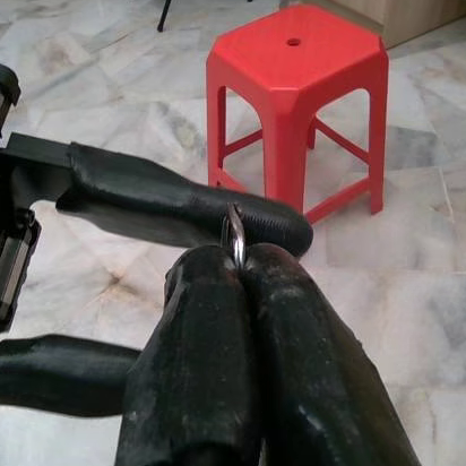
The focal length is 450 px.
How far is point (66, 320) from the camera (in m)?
1.01
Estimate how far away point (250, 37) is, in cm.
87.6
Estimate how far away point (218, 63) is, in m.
0.86
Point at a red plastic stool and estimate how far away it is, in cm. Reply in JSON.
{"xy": [298, 58], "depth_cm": 80.9}
